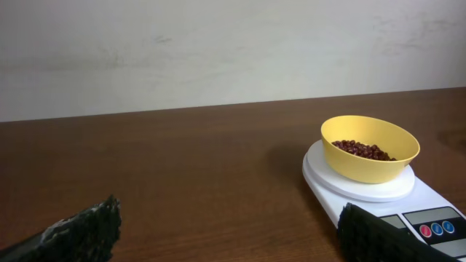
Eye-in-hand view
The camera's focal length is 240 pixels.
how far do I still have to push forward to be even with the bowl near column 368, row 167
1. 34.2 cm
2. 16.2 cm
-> 2. 16.2 cm
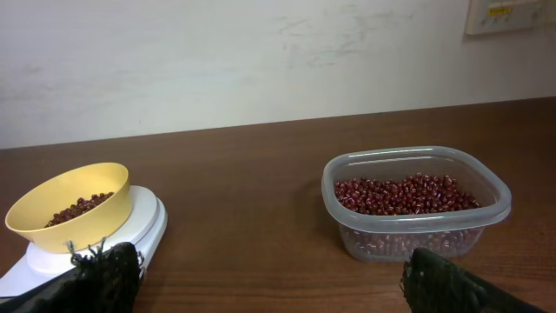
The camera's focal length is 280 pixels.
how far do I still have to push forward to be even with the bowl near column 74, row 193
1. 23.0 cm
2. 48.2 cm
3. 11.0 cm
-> 1. 23.0 cm
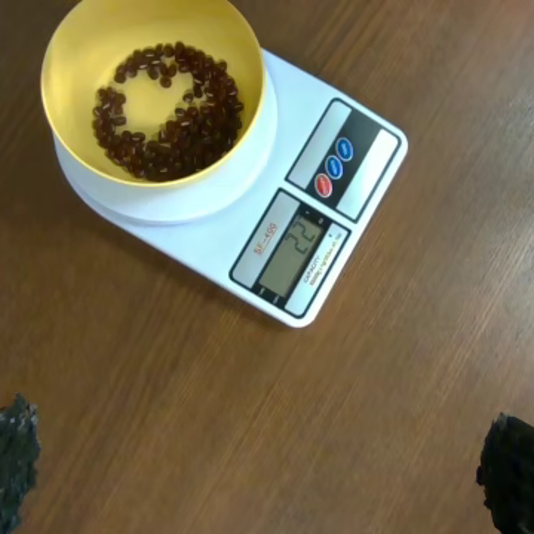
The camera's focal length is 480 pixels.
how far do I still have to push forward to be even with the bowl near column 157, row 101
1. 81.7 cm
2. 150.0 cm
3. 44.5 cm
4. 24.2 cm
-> 4. 24.2 cm
